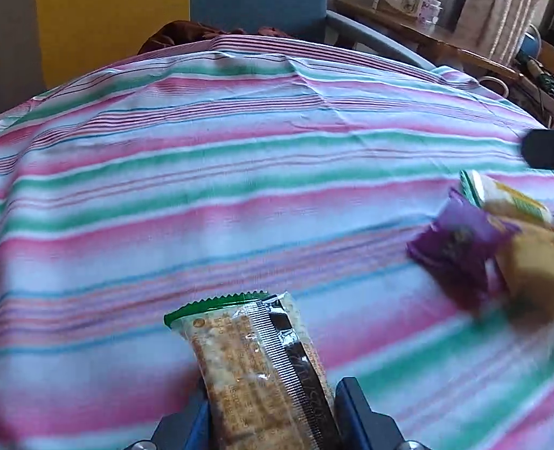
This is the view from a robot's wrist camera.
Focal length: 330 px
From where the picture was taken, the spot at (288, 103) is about 11.7 inches away.
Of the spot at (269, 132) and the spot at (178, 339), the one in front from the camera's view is the spot at (178, 339).
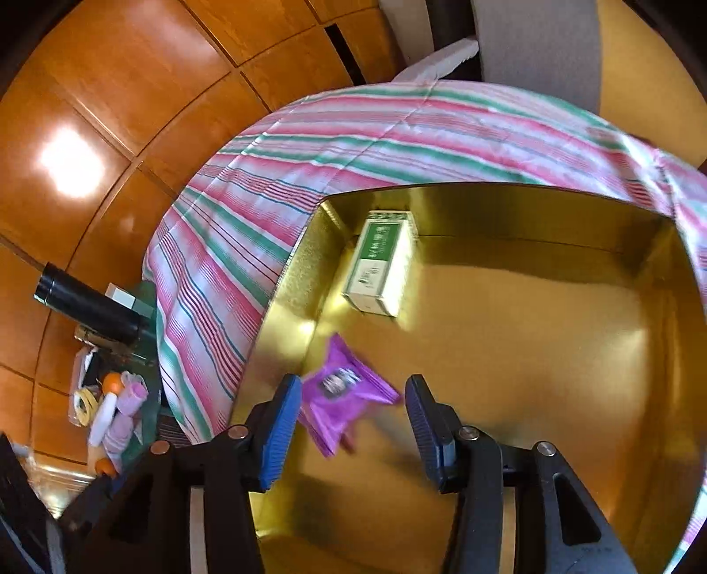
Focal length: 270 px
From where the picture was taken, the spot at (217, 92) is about 20.0 inches away.
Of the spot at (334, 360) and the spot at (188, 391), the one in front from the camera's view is the spot at (334, 360).
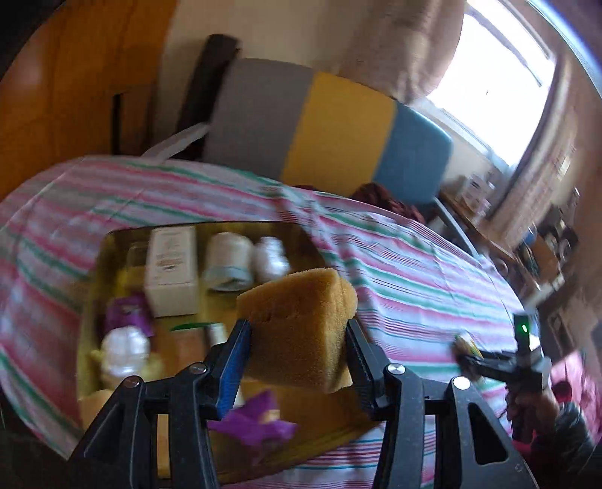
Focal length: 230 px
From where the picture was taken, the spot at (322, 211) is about 18.4 inches away.
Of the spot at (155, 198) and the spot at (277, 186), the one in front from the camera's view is the spot at (155, 198).
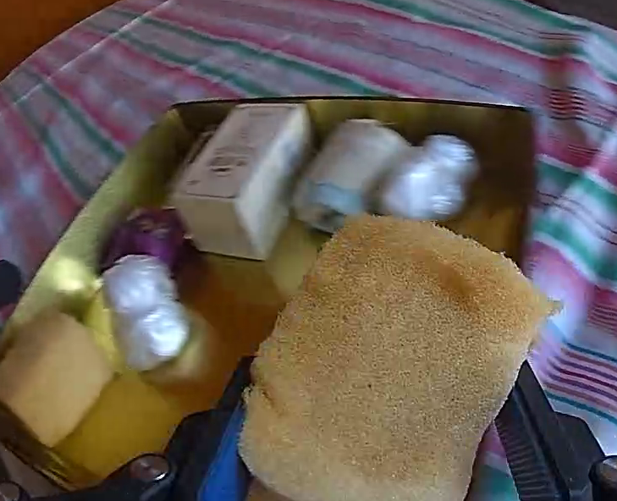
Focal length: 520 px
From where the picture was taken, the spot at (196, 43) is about 22.6 inches away.
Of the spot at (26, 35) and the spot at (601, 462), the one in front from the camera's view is the spot at (601, 462).
